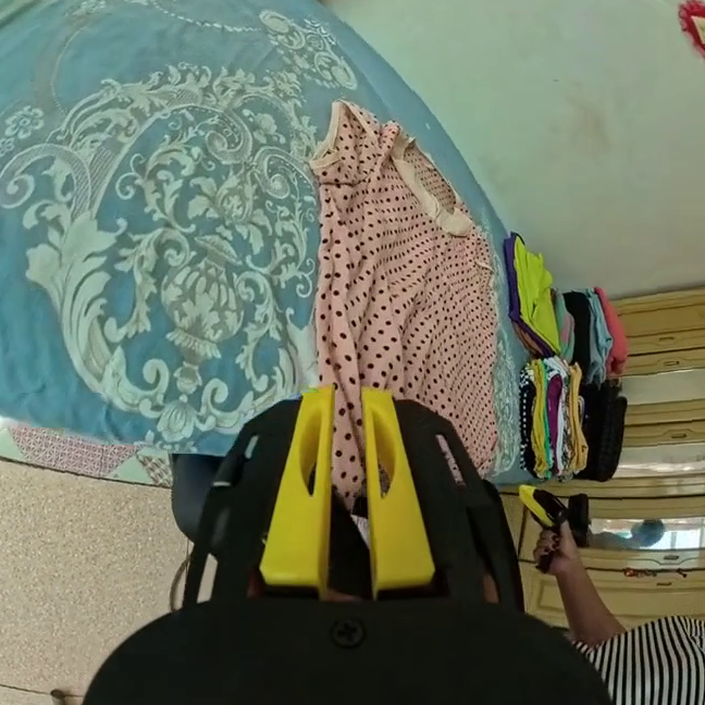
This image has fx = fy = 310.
- farther from viewpoint the spot at pixel (147,217) vs the spot at pixel (372,132): The spot at pixel (372,132).
- depth reading for the pink dotted shirt at (394,273): 19 inches.
- the spot at pixel (370,258) range from camera: 17 inches.
- the spot at pixel (346,369) depth from viewpoint: 13 inches.
- the spot at pixel (161,188) depth value: 9 inches.
- measured depth of the spot at pixel (545,355): 48 inches.
